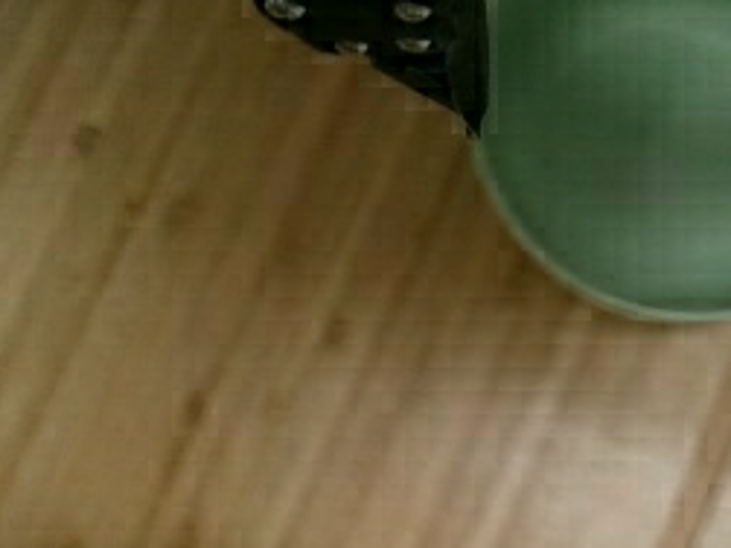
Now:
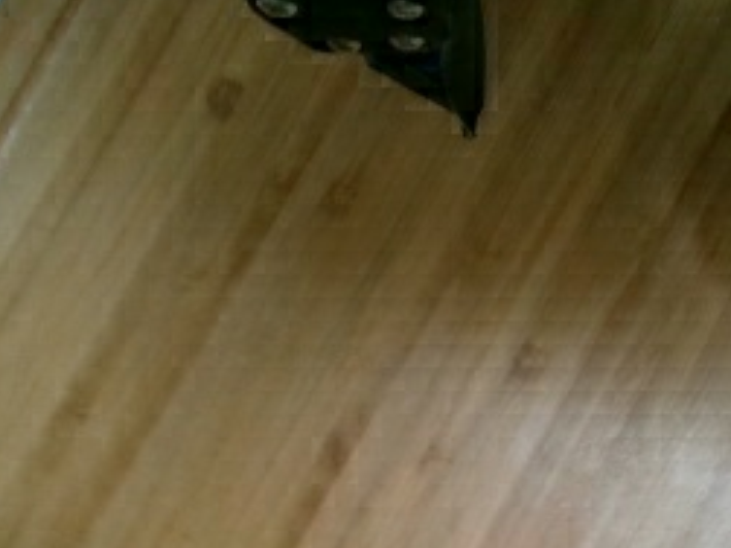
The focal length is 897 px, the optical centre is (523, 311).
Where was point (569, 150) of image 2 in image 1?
[358, 166]
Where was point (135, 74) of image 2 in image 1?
[15, 125]
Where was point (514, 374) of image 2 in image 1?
[326, 339]
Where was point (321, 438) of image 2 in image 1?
[183, 398]
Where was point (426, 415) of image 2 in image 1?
[262, 375]
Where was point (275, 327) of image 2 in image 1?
[140, 316]
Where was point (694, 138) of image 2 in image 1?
[452, 152]
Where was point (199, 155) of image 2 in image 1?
[71, 187]
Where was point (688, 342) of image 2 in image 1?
[456, 306]
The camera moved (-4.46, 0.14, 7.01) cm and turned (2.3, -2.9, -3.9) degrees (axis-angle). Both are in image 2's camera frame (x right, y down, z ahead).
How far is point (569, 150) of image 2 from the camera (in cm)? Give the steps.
In image 1: (358, 166)
Lens distortion: small
Without the rotation = (358, 166) rotated by (-2.3, 2.9, 3.9) degrees = (414, 194)
Shift in x = 414 − 569 = -155 px
Pixels from centre = 414 − 523 = -109 px
Depth = (focal length × move right − pixels from centre × move ahead) ÷ shift = (897 × (-4.46) − (-109) × 7.01) ÷ (-155) = (-4000.62 − (-764.09)) ÷ (-155) = -3236.53 ÷ (-155) = 20.9 cm
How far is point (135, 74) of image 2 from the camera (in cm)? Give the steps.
In image 1: (15, 125)
Lens distortion: small
Without the rotation = (15, 125) rotated by (-2.3, 2.9, 3.9) degrees = (89, 135)
Shift in y = 135 − 74 = 61 px
Pixels from centre = 135 − 311 = -176 px
Depth = (focal length × move down − pixels from centre × move ahead) ÷ shift = (897 × 0.14 − (-176) × 7.01) ÷ 61 = (125.58 − (-1233.76)) ÷ 61 = 1359.34 ÷ 61 = 22.3 cm
